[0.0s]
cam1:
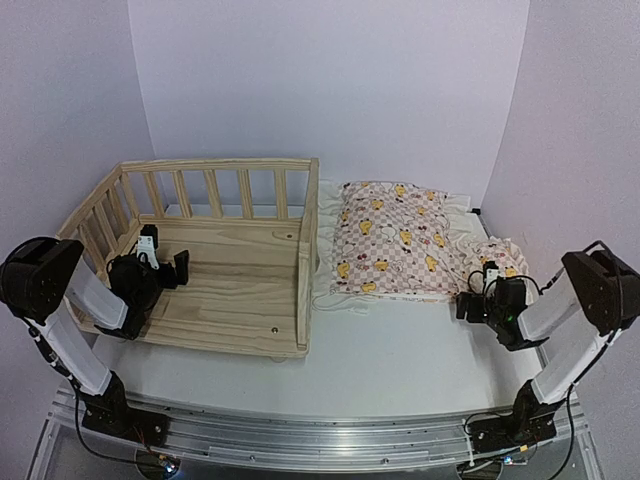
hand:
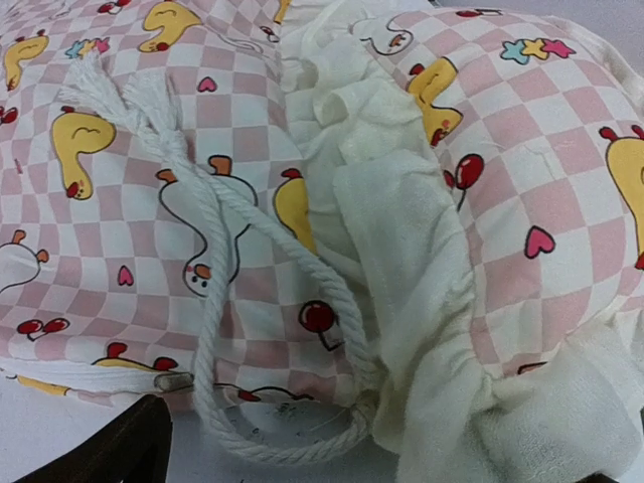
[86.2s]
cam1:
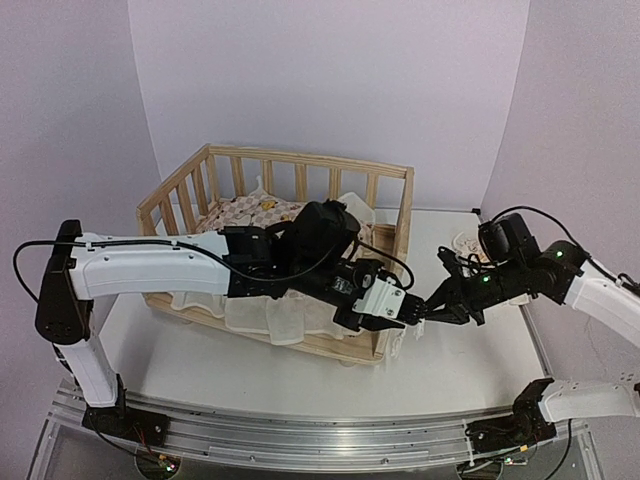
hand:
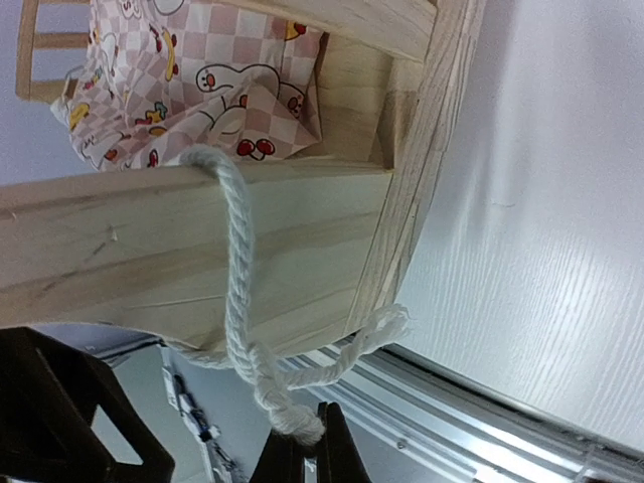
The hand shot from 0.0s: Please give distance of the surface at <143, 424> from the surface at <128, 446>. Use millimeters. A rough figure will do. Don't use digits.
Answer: ten millimetres
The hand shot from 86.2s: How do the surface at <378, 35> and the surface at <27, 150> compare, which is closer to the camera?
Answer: the surface at <378, 35>
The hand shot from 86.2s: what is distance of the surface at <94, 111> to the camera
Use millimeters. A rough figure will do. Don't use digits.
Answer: two hundred ninety-five millimetres
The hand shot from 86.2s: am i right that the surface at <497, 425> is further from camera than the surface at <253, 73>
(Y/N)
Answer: Y
